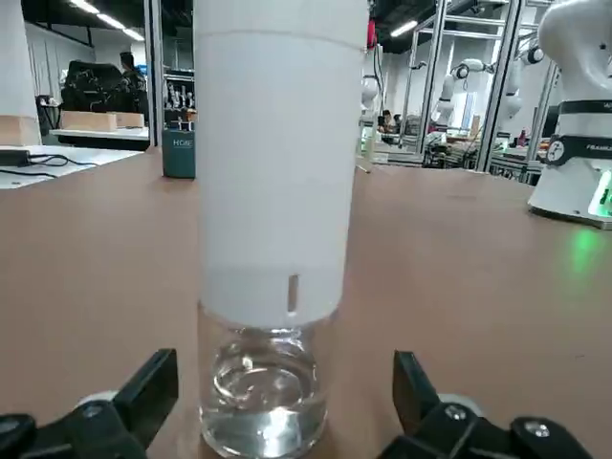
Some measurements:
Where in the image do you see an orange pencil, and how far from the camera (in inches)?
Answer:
Not in frame
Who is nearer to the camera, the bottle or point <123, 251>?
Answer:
The bottle
